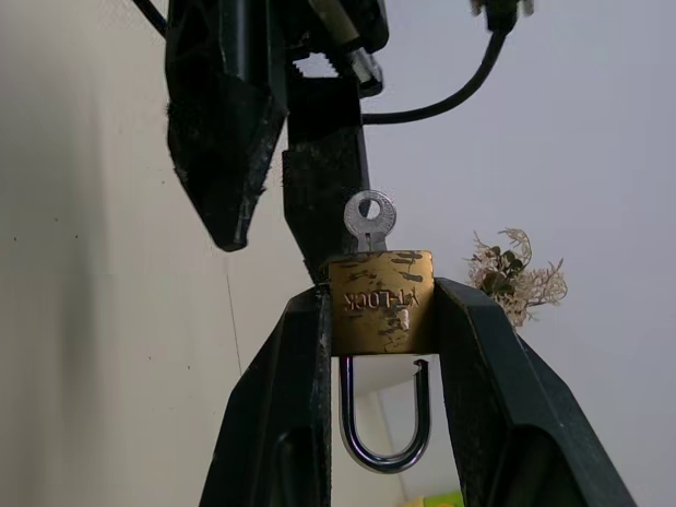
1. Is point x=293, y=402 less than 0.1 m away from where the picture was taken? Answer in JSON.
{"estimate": true}
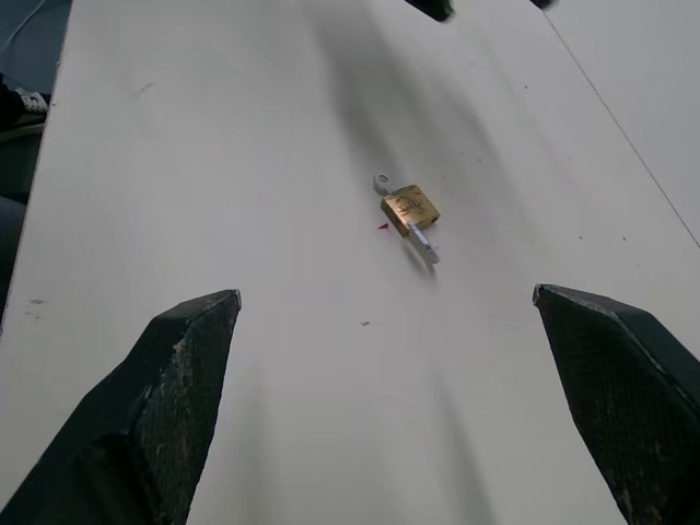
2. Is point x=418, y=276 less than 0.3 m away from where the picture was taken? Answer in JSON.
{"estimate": true}
